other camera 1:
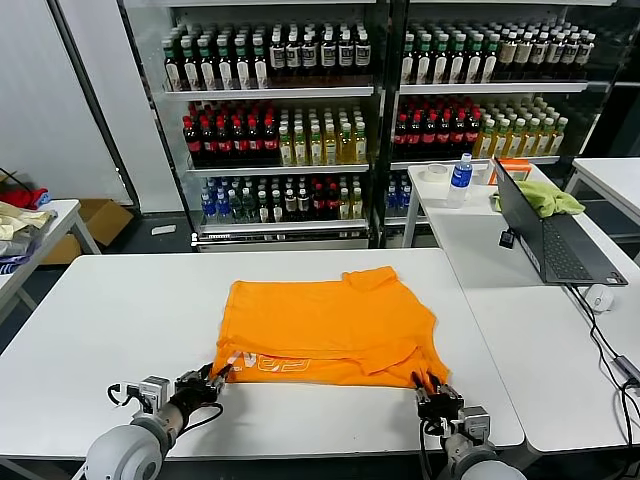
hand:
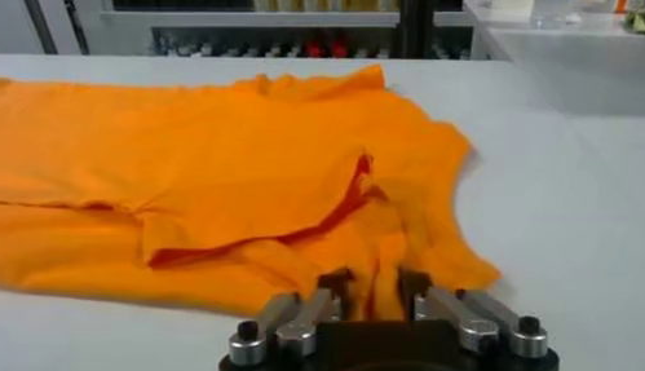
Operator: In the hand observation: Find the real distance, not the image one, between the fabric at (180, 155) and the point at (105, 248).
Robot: 12.3cm
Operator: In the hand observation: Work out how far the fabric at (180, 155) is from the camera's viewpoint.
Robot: 37.3cm
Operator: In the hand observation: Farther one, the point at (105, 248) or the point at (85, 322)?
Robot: The point at (105, 248)
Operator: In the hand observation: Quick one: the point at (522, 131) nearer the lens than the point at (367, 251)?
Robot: No
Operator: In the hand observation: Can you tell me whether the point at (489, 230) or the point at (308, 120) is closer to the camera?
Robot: The point at (489, 230)
